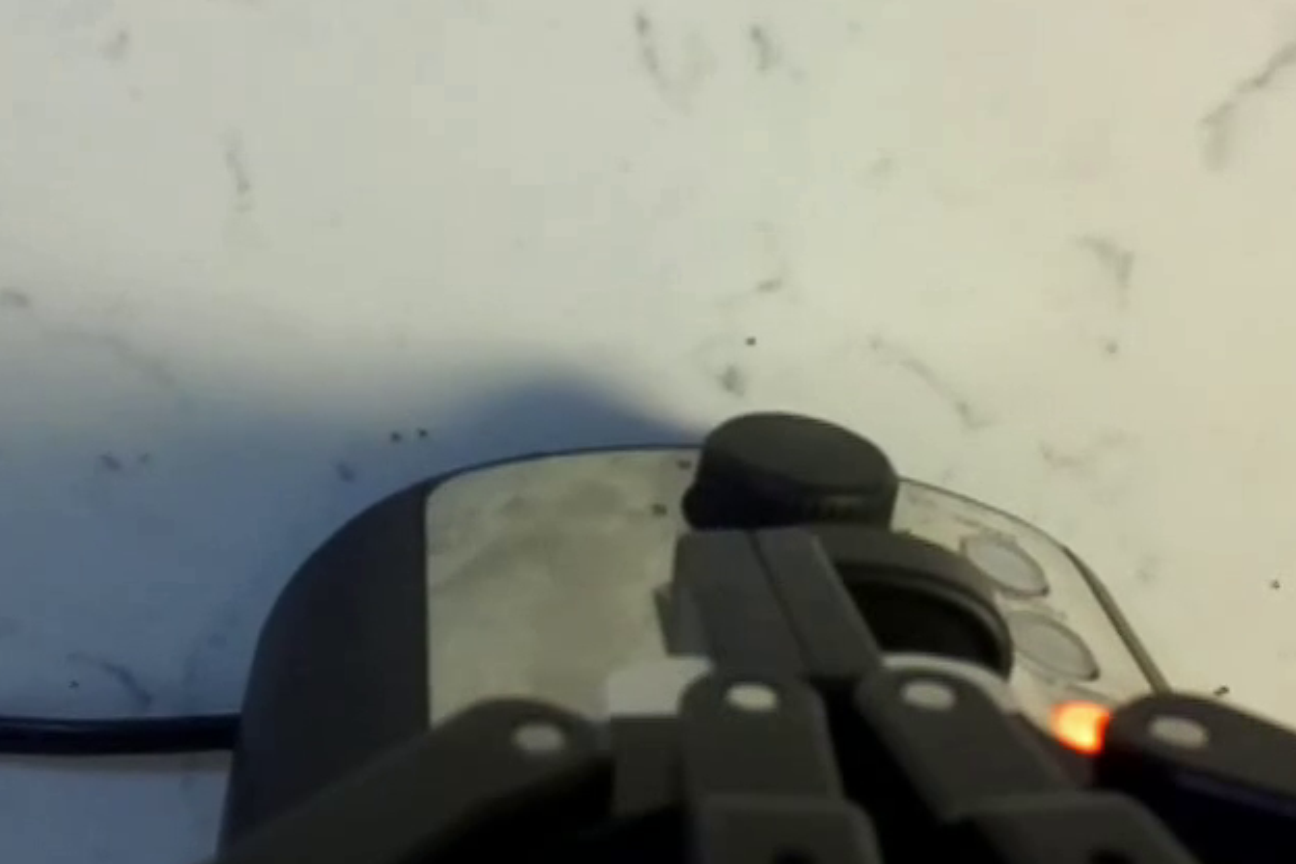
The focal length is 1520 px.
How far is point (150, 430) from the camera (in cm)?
24.8
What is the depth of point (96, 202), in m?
0.230
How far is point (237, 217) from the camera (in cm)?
23.1
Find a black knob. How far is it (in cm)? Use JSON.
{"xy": [796, 472], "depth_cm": 19.8}
